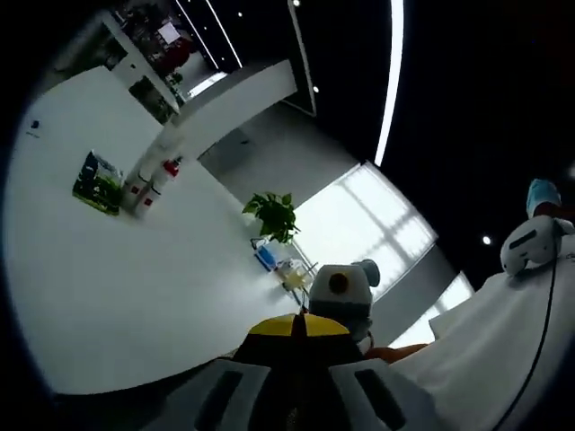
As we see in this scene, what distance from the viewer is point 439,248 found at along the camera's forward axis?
2.189 m

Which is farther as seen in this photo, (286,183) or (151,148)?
(286,183)

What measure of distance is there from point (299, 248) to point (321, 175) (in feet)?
3.726

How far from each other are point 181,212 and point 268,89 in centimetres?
271.6

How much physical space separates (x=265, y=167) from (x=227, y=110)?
1.113 metres

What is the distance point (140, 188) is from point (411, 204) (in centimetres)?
299.9

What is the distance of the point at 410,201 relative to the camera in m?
2.469

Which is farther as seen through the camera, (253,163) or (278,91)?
(253,163)

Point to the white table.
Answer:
[107,296]

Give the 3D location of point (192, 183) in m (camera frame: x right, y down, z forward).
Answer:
(-0.477, -0.203, 0.769)

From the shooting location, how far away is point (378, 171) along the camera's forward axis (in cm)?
269.8

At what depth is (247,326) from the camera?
0.423m

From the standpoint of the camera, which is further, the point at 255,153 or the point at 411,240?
the point at 255,153

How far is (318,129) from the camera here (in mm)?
3051

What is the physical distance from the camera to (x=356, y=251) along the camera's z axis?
7.988 ft

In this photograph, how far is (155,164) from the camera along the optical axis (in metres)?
0.283

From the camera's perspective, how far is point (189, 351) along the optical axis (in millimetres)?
209

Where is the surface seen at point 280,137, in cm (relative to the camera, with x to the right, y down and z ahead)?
(-27.0, -158.4, 308.1)
